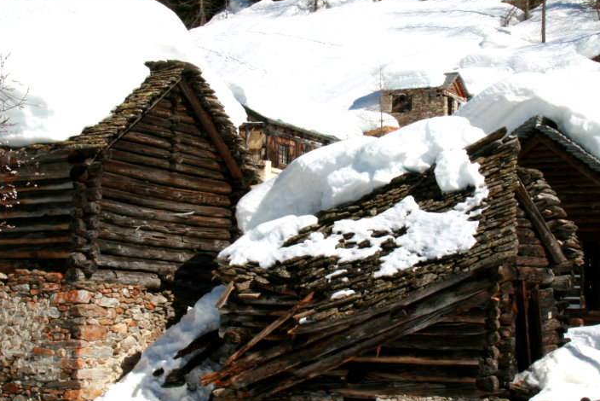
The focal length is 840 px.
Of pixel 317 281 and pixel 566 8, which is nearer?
pixel 317 281

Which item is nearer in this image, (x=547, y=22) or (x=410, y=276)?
(x=410, y=276)

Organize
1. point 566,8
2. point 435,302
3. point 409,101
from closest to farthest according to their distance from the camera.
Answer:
point 435,302, point 409,101, point 566,8

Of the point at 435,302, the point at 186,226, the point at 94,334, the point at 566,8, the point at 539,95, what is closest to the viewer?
the point at 435,302

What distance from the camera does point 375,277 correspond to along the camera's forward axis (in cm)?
1206

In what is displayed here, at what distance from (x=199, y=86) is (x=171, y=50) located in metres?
1.36

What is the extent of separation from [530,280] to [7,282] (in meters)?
8.97

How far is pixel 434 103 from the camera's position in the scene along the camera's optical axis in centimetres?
5141

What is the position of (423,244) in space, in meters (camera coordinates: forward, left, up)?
(12.20, -1.79, -0.64)

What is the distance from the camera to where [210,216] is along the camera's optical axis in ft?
58.2

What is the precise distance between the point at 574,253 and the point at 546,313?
1.15 m

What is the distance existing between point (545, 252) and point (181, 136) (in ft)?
25.2

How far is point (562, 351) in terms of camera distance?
39.6 ft

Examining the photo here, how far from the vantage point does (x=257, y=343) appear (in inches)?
500

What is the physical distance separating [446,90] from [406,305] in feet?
135

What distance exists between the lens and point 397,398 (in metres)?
11.7

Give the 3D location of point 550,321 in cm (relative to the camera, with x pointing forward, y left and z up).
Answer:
(1430, -428, -206)

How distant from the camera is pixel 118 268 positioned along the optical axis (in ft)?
50.4

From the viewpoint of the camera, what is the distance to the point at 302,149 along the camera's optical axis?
3333 centimetres

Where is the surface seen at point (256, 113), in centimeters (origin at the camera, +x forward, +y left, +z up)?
(3067, 157, 315)

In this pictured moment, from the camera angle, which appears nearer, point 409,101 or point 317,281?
point 317,281

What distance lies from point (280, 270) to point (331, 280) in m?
1.03

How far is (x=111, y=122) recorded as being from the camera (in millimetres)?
15521
